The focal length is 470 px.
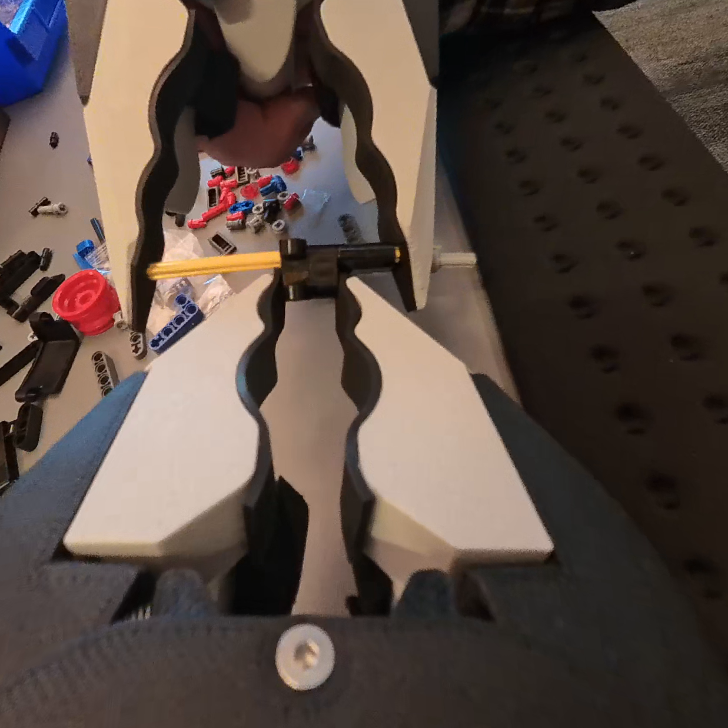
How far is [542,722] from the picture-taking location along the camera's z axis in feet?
0.16

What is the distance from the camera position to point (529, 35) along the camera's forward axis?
26.2cm

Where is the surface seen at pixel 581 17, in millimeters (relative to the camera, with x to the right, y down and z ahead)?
(117, -192, 261)

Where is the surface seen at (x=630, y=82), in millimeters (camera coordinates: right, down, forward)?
(124, -135, 230)

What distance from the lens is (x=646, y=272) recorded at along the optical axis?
0.596 feet

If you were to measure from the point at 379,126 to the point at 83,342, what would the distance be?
20.2 cm

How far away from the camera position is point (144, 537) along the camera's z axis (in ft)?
0.21

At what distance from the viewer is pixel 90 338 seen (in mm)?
243

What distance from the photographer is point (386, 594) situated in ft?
0.54

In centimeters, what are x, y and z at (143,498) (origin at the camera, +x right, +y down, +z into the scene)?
(-3.3, 1.9, 6.8)

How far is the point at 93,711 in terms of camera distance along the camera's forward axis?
45 millimetres

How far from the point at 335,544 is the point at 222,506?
11.5 cm

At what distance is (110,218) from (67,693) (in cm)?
11.4

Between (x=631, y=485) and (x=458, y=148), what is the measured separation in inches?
6.71

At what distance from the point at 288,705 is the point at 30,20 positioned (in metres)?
0.58

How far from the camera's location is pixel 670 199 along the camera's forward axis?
197 millimetres

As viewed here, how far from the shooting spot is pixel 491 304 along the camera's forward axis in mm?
207
